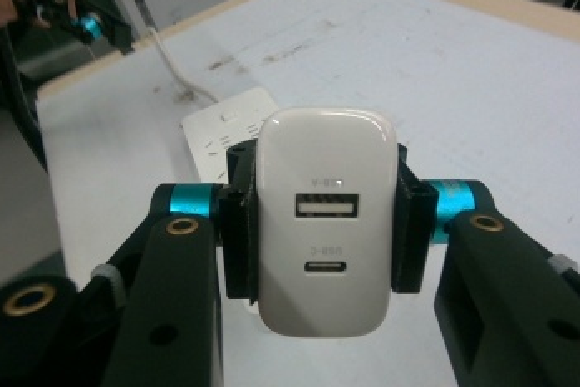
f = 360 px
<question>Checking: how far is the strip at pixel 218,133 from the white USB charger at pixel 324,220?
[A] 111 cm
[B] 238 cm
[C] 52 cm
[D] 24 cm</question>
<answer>[D] 24 cm</answer>
